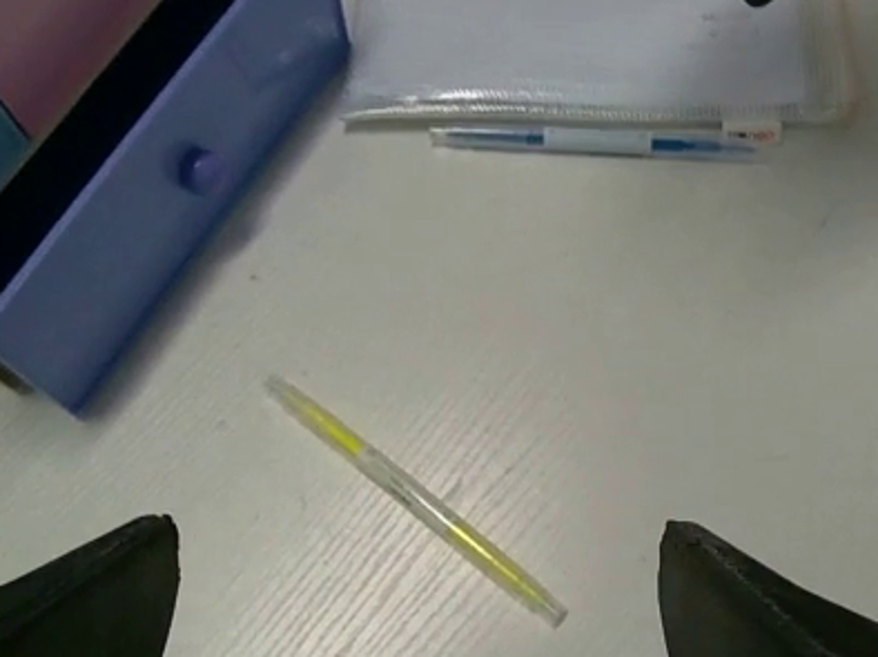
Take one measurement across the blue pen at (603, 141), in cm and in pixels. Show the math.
True span ≈ 14.8 cm
Edges: (433, 133), (758, 149)
Span in pixels = √((758 - 433)² + (149 - 133)²) = 325 px
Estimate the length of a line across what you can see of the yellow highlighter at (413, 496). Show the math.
True span ≈ 15.6 cm
Edges: (269, 378), (562, 618)
Span in pixels = √((562 - 269)² + (618 - 378)²) = 379 px
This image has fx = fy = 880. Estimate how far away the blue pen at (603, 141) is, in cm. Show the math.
Distance = focal length · true span / span in pixels = 880 · 14.8 / 325 = 40.1 cm
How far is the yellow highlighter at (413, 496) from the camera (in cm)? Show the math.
Distance = focal length · true span / span in pixels = 880 · 15.6 / 379 = 36.2 cm
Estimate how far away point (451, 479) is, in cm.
35.1
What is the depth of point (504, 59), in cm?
41.8
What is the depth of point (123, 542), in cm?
13.1
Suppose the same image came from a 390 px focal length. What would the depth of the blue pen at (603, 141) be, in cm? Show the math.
Distance = focal length · true span / span in pixels = 390 · 14.8 / 325 = 17.8 cm
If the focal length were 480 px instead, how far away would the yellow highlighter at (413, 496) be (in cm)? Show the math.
Distance = focal length · true span / span in pixels = 480 · 15.6 / 379 = 19.8 cm
